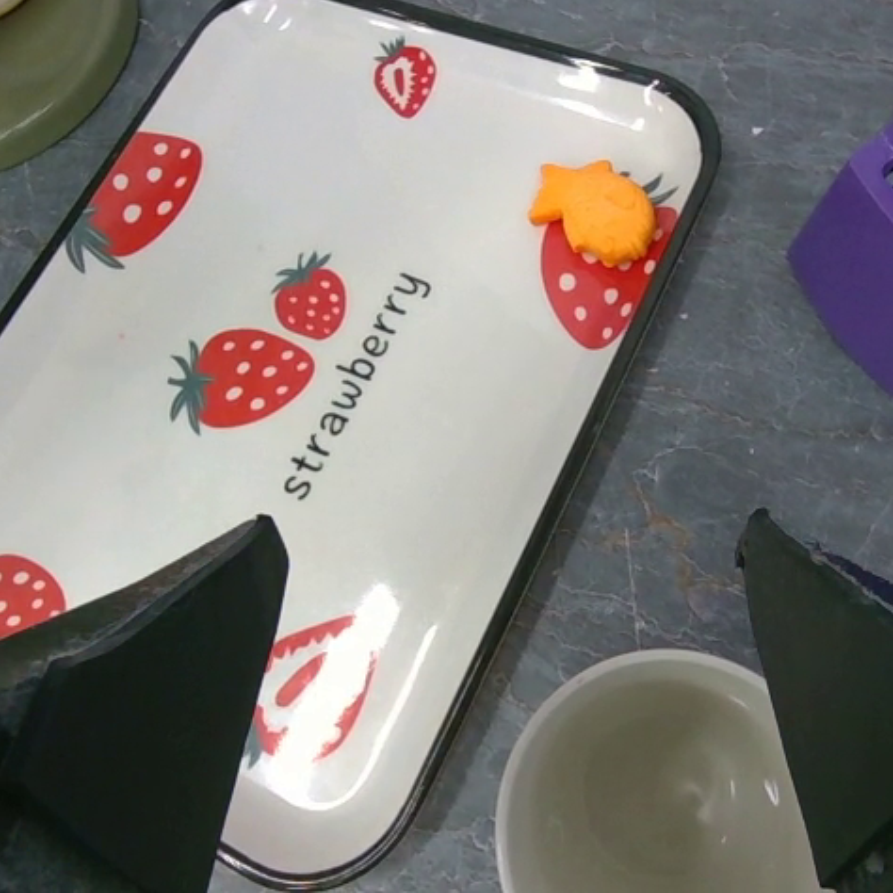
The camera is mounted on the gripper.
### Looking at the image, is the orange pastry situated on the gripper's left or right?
right

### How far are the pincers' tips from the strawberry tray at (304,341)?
9.0 in

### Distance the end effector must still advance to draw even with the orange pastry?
8.3 in

